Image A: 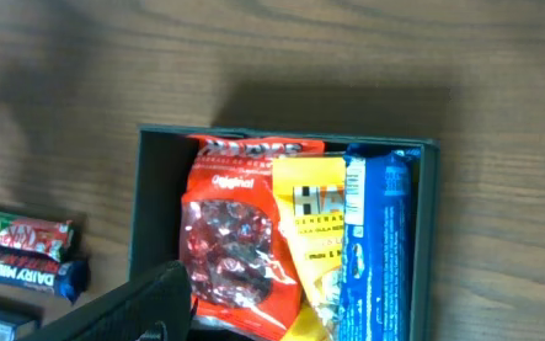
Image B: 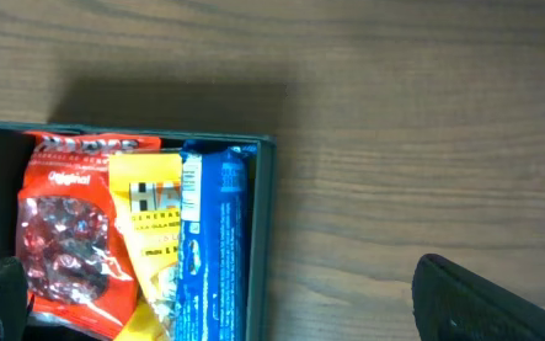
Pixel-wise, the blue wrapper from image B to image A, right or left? right
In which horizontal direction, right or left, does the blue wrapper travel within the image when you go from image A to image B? left
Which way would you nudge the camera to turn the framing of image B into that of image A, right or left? left
